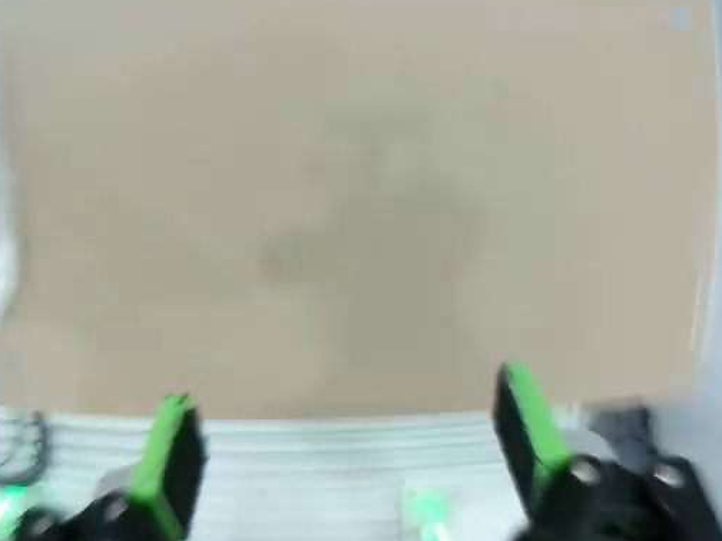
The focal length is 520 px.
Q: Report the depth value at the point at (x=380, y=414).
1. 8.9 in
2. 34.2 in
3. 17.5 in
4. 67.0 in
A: 3
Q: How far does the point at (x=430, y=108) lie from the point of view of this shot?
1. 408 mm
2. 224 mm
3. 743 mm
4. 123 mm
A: 1
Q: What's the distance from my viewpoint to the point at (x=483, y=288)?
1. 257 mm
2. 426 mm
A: 2
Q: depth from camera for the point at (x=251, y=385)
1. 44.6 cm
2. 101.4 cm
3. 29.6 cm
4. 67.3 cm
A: 1
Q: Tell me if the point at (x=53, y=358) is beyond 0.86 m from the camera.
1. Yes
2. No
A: 2
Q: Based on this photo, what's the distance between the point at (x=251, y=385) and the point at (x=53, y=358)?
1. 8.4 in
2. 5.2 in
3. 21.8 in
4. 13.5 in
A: 1
